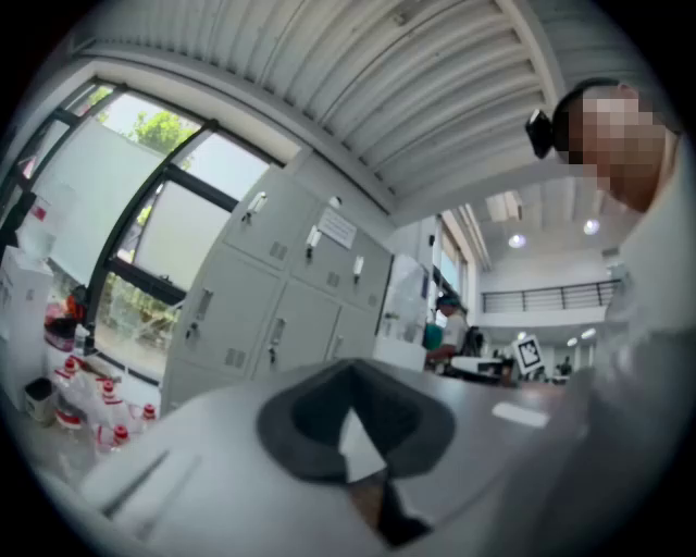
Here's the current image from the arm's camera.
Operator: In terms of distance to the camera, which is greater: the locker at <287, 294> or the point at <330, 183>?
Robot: The point at <330, 183>.
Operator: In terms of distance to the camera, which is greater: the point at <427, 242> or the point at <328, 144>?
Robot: The point at <427, 242>.
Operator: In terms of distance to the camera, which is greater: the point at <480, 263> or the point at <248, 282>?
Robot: The point at <480, 263>.
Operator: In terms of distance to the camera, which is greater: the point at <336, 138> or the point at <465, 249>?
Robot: The point at <465, 249>.
